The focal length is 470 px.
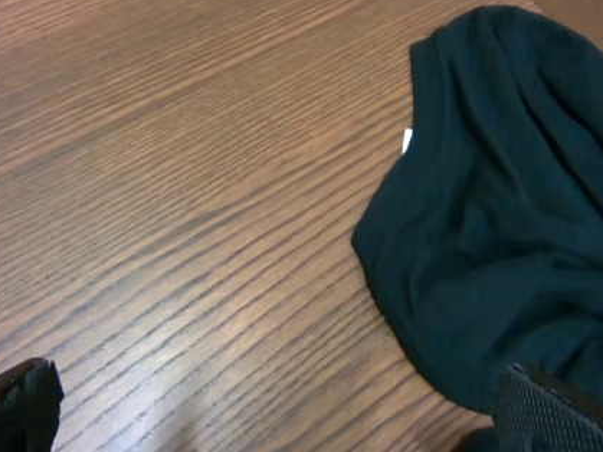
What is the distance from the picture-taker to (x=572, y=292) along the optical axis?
27.0 centimetres

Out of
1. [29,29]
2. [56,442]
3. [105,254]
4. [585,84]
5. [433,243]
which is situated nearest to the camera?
[56,442]

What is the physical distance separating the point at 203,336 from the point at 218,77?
0.578 ft

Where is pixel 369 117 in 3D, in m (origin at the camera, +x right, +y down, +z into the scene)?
(0.047, -0.076, 0.326)

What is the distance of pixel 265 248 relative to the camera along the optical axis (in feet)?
0.904

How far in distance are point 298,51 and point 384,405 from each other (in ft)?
0.801

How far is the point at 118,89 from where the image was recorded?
301 millimetres

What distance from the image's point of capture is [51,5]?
319 millimetres

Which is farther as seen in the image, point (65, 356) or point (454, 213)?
point (454, 213)

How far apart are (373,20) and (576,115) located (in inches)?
6.37

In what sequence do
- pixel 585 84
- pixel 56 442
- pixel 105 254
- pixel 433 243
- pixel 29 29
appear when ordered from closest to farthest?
1. pixel 56 442
2. pixel 105 254
3. pixel 433 243
4. pixel 29 29
5. pixel 585 84

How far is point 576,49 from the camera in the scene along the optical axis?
340 mm

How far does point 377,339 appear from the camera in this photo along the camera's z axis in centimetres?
26.6

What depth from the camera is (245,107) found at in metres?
0.312

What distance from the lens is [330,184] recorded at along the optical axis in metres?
0.300

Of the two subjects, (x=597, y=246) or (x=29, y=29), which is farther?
(x=29, y=29)

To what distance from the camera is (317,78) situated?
0.332 m

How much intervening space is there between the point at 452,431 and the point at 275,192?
0.166 meters

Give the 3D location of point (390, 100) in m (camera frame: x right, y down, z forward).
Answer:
(0.063, -0.090, 0.335)

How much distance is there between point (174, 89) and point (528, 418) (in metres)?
0.285

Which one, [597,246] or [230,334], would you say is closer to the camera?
[230,334]

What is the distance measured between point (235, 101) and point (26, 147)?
0.134 m

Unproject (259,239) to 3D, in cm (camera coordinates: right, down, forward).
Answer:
(-2.5, 0.8, 27.7)
